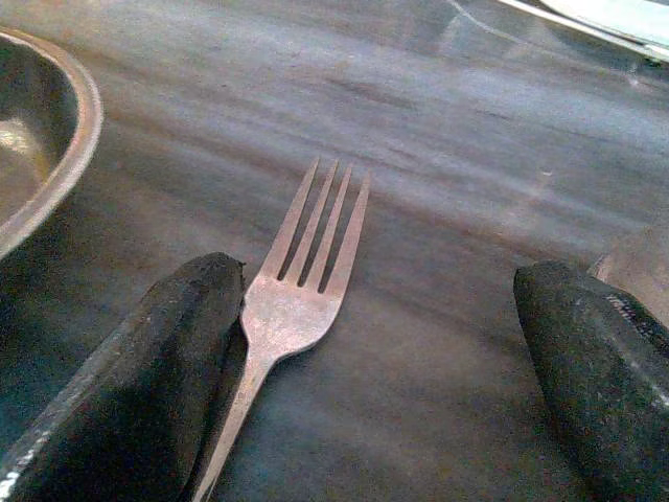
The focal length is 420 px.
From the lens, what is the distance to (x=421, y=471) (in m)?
0.086

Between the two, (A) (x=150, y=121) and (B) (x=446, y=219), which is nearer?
(B) (x=446, y=219)

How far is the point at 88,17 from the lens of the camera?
22.8cm

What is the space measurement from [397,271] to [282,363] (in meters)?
0.043

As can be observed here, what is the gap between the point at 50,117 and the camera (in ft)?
0.421

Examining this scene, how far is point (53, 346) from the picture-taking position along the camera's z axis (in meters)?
0.093

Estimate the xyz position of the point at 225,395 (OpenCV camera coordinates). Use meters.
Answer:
(-0.023, 0.033, 0.091)

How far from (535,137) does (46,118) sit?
0.610ft

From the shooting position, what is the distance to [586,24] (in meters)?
0.243

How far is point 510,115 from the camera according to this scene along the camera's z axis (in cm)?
19.6

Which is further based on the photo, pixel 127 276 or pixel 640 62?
pixel 640 62

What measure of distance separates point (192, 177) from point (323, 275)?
0.059 m

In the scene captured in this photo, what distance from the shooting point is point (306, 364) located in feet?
0.328

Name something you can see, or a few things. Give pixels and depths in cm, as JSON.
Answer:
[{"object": "fork", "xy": [303, 283], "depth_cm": 11.4}]

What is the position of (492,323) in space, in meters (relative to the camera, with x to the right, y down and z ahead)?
(0.043, 0.021, 0.113)

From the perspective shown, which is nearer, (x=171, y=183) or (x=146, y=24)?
(x=171, y=183)

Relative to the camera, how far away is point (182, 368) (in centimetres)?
6.9

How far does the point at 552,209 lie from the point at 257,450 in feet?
0.413
